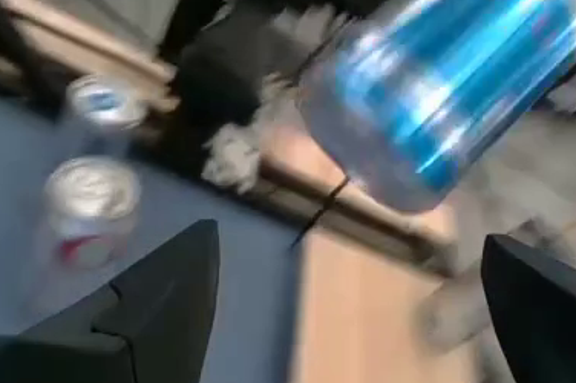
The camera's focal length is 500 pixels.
- Align with the can near (480, 45): left or right?
= right
- How far away does the can near (480, 45) sit from the point where this was shot? Use millimeters.
= 139
- Looking at this wrist-camera photo, should the end effector go up or down to be pointed right at the can near (480, 45)?
= up
